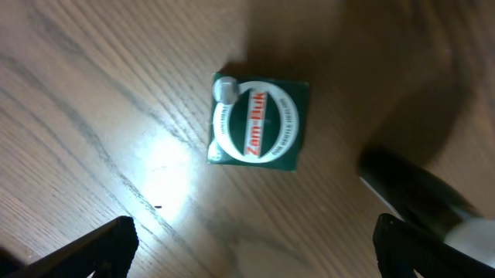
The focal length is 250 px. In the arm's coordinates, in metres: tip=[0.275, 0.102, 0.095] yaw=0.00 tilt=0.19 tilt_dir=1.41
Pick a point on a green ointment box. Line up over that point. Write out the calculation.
Green ointment box: pixel (257, 130)
Spot straight below the gripper: (244, 157)
Offset right in the picture ≈ 0.009 m
Offset up in the picture ≈ 0.020 m
Picture right, in the arm's axes = (cos(yaw), sin(yaw)) = (cos(0.00), sin(0.00)) = (1.000, 0.000)
Picture up, in the arm's axes = (-sin(yaw), cos(yaw)) = (0.000, 1.000)
Move = offset right × picture right + offset up × picture up = 0.009 × (1.000, 0.000) + 0.020 × (0.000, 1.000) = (0.009, 0.020) m
New position = tip + move = (0.275, 0.102) + (0.009, 0.020) = (0.284, 0.122) m
Length of the move = √(0.009² + 0.020²) = 0.022 m
Already lined up (within 0.02 m)? 0.022 ≥ 0.02, so no
